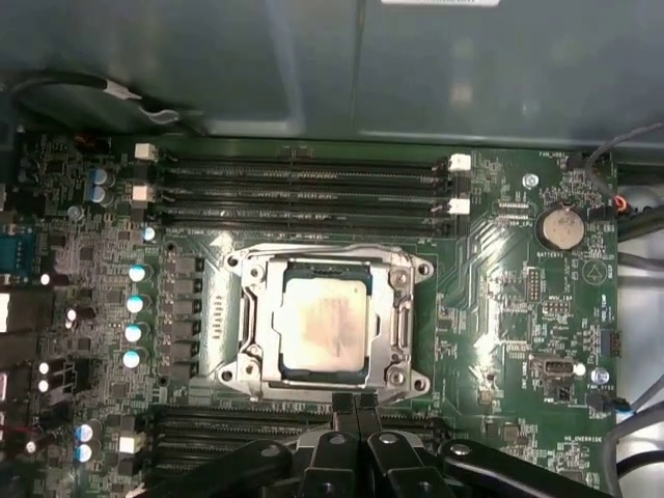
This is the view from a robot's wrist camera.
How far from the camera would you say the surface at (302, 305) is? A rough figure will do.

~19 centimeters

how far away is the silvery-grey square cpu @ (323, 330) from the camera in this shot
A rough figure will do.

~19 centimeters

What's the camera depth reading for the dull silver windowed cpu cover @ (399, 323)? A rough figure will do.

~19 centimeters

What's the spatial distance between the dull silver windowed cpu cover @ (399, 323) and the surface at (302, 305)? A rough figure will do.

~5 centimeters

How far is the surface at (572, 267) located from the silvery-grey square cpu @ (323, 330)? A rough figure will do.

~13 centimeters

